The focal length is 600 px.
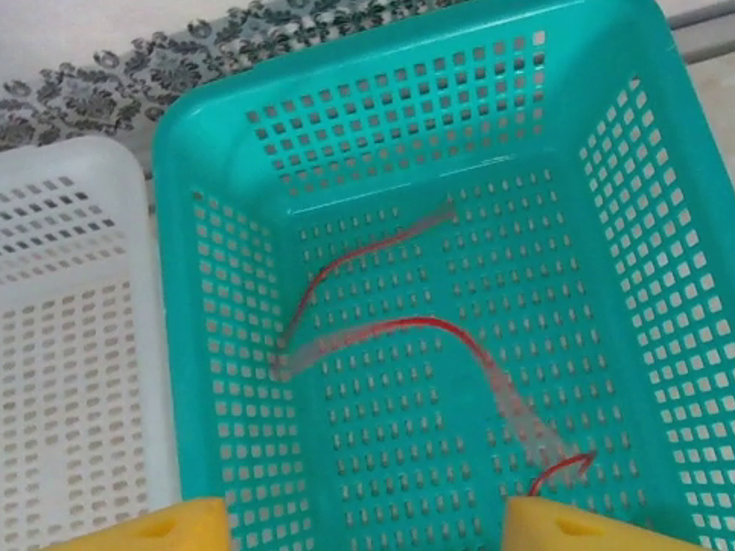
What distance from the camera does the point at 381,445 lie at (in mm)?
350

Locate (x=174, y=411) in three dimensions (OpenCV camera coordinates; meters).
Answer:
(-0.090, 0.063, 0.274)

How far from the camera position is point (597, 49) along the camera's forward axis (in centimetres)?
31.3

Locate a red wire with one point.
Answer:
(426, 321)

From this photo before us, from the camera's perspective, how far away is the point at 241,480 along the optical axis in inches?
11.23

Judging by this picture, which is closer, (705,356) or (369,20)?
(705,356)

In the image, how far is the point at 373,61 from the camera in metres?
0.317

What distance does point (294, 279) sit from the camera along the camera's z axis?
0.389 metres

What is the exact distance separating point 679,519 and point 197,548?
0.309 metres

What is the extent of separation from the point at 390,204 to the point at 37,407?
0.895 ft

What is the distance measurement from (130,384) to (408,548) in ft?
0.672

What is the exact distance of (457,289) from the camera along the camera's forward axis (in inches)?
14.68

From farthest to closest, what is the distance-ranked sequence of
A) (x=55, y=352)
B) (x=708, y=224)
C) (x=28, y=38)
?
1. (x=55, y=352)
2. (x=28, y=38)
3. (x=708, y=224)

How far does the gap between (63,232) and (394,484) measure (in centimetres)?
26.2

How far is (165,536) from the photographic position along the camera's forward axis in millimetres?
75

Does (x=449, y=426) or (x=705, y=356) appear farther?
(x=449, y=426)

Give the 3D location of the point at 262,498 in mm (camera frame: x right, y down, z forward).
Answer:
(-53, 113, 297)

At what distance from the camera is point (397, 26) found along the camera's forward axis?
1.027ft
